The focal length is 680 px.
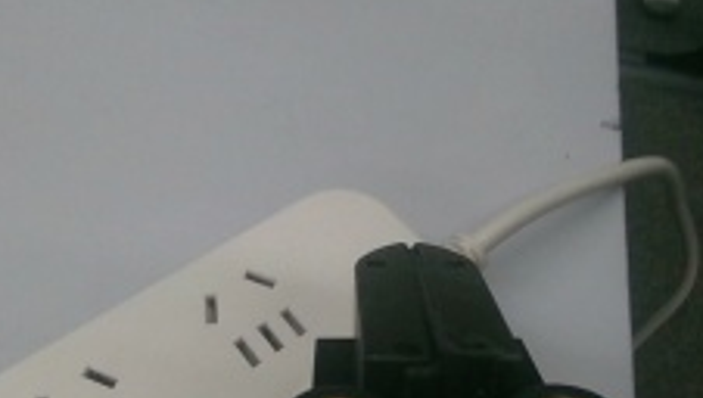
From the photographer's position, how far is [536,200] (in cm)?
20.8

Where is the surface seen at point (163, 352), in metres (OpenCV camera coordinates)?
(-0.043, 0.035, 0.152)

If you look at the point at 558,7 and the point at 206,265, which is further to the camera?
the point at 558,7

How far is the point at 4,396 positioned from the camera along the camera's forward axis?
0.142 m

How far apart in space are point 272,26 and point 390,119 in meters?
0.065

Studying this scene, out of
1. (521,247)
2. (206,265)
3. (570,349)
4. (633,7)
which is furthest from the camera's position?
(633,7)

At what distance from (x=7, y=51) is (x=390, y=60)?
0.143 m

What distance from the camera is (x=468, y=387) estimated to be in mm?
77

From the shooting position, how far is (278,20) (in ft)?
0.900

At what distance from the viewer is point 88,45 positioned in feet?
0.846

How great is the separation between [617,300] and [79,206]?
0.169 metres

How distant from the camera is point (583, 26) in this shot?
287 millimetres

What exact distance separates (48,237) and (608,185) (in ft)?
0.587

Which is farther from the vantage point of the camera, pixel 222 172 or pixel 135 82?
pixel 135 82

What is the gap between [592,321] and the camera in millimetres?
201

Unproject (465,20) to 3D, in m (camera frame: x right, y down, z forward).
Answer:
(0.046, -0.072, 0.283)

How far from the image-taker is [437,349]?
7.8 cm

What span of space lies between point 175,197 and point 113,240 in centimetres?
2.4

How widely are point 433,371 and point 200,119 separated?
0.179m

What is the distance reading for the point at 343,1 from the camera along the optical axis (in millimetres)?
285

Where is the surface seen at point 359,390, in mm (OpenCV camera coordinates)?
(1, 21, 74)

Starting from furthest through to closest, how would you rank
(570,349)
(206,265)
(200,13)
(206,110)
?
(200,13) → (206,110) → (570,349) → (206,265)
